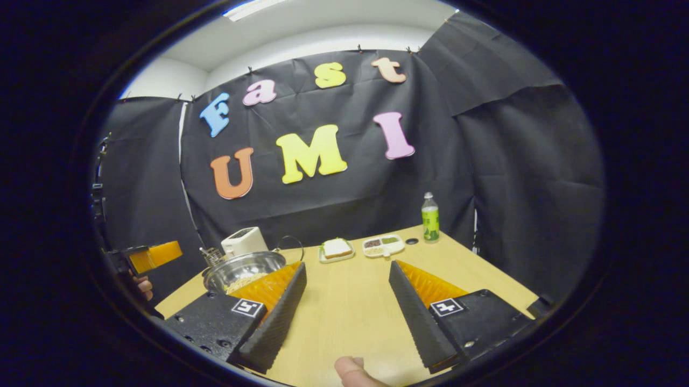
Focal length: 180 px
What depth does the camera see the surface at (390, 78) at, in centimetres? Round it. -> Approx. 83 cm.
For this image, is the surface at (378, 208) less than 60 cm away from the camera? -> No.
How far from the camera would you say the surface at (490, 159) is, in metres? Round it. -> Approx. 0.63 m.
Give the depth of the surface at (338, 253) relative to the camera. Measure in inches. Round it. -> Approx. 25 in.
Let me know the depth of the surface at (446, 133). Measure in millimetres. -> Approx. 845 mm.
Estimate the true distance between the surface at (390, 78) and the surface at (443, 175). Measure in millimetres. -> Approx. 779 mm.
